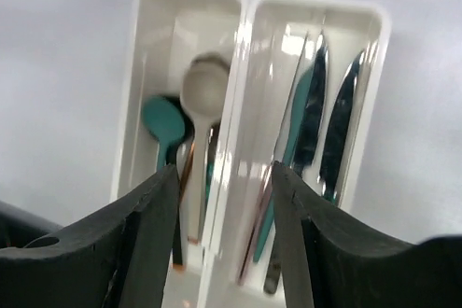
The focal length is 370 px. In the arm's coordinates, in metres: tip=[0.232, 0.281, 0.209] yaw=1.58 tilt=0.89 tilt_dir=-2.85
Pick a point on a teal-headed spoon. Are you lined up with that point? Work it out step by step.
Teal-headed spoon: pixel (163, 120)
Where the gripper would land if lowered vertically: (297, 141)
Error right in the image ~ -0.108 m
Error up in the image ~ 0.019 m
Image right, in the arm's axes = (cos(yaw), sin(yaw)) = (cos(1.58), sin(1.58)) = (-0.009, 1.000)
Image up, in the arm's axes = (-sin(yaw), cos(yaw)) = (-1.000, -0.009)
Move = error right * image right + error up * image up = -0.108 * (-0.009, 1.000) + 0.019 * (-1.000, -0.009) = (-0.018, -0.108) m
New position = tip + move = (0.232, 0.281) + (-0.018, -0.108) = (0.214, 0.173) m
Length of the move = sqrt((-0.018)**2 + (-0.108)**2) = 0.109 m
Lined up (within 0.02 m)? 0.109 >= 0.02, so no
